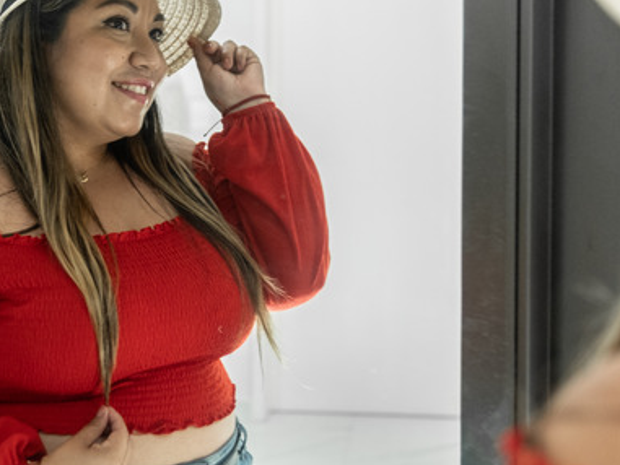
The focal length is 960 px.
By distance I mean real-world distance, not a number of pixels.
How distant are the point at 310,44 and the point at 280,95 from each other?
8cm

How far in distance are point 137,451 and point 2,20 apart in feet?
1.67

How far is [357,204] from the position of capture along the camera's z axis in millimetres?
1284

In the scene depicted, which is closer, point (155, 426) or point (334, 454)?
point (155, 426)

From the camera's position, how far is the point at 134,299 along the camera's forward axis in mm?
1062

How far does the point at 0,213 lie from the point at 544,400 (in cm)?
61

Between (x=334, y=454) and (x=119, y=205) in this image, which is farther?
(x=334, y=454)

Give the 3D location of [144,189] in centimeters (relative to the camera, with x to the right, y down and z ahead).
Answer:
(-21, -5, 117)

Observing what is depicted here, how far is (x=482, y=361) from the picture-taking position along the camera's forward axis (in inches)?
40.2

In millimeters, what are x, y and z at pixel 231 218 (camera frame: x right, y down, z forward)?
(-104, -18, 1264)

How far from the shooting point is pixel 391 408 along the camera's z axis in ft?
4.10

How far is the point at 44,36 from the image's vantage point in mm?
1124

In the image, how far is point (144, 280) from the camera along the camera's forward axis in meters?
1.08

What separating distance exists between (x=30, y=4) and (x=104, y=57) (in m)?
0.10

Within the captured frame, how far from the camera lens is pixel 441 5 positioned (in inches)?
47.0

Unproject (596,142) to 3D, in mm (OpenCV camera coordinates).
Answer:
(279, -88, 955)

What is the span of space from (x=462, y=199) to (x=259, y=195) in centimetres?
30

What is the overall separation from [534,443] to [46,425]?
732 mm

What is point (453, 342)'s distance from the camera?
122 centimetres

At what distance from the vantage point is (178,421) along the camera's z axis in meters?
1.08

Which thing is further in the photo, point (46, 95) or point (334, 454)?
point (334, 454)
